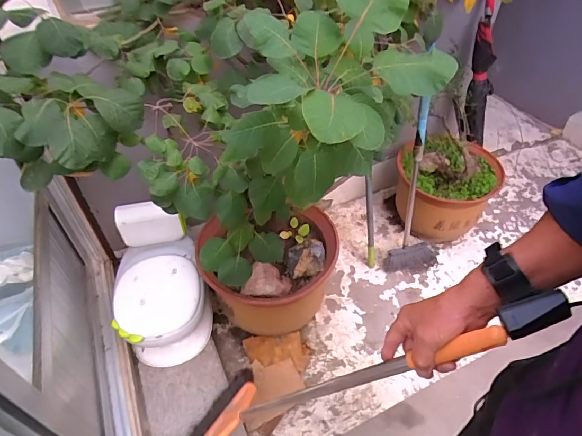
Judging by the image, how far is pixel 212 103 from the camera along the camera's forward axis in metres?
0.884

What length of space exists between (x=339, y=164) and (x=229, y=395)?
0.855m

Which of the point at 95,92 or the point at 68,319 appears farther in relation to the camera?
the point at 68,319

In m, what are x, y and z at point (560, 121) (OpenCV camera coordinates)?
(1.508, -0.540, 2.174)

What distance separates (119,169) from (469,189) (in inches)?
49.10

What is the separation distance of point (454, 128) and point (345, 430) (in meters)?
1.188

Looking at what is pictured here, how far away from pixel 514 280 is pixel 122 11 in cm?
111.0

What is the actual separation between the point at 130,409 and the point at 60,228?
57.5cm

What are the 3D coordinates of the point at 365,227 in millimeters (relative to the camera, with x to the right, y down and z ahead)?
(326, 43, 1706)

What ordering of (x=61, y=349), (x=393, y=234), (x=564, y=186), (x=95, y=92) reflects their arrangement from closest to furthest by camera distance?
(x=564, y=186), (x=95, y=92), (x=61, y=349), (x=393, y=234)

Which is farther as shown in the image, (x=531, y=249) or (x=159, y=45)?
(x=159, y=45)

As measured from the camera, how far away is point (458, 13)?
4.399ft

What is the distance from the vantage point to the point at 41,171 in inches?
31.45

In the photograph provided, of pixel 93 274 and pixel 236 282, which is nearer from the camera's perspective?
pixel 236 282

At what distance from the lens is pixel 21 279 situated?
1.103 meters

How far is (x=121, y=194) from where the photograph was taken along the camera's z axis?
1296mm

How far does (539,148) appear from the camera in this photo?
6.840ft

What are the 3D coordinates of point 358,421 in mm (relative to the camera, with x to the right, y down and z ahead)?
(207, 628, 1194)

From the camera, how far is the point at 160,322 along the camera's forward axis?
1.107m

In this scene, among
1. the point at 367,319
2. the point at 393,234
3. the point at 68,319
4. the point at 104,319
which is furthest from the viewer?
the point at 393,234

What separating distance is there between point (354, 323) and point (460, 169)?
0.777m

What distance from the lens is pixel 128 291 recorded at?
115.8cm

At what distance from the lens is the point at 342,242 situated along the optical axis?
1.665 meters
